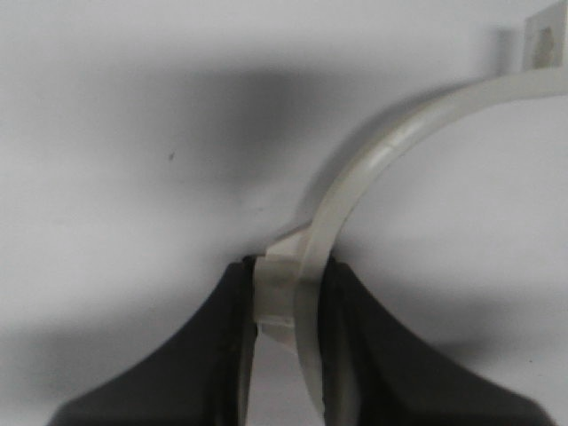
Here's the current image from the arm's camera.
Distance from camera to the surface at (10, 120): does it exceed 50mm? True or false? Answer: True.
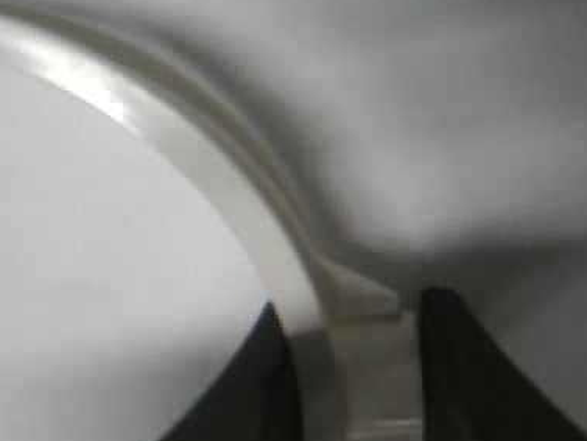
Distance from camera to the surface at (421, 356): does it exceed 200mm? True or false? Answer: False.
